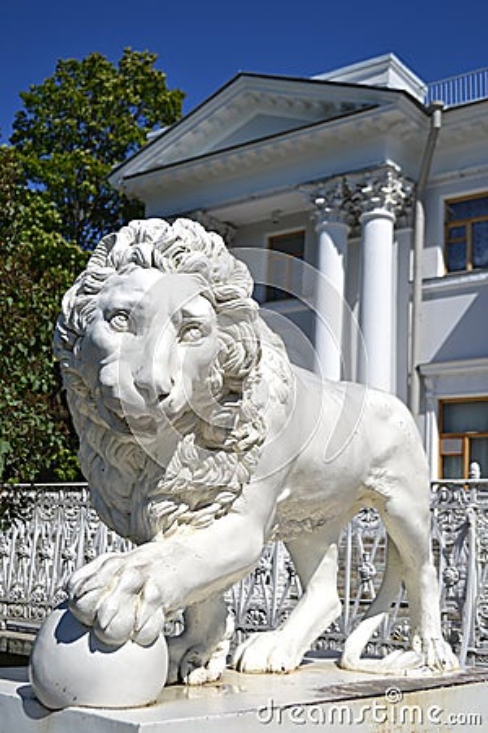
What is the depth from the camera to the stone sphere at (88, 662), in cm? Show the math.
Edge pixels: (29, 657), (168, 656)
True size across the view ≈ 34.4 cm
Size in pixels = √((168 − 29)² + (657 − 656)²) = 139 px
Focal length ≈ 930 px
Distance = focal length × true size ÷ size in pixels = 930 × 34.4 ÷ 139 = 230.2 cm
